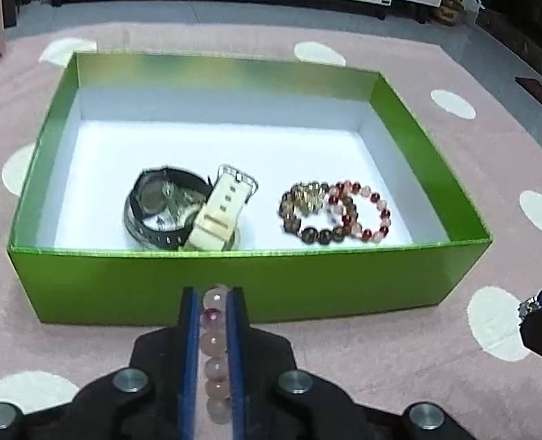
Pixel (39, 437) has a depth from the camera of 2.6 in.
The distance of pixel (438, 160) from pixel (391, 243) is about 2.9 in.
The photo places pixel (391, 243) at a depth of 12.9 in.
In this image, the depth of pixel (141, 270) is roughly 7.7 in.
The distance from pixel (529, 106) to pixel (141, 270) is 85.8 in.
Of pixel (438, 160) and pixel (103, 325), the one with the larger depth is pixel (438, 160).
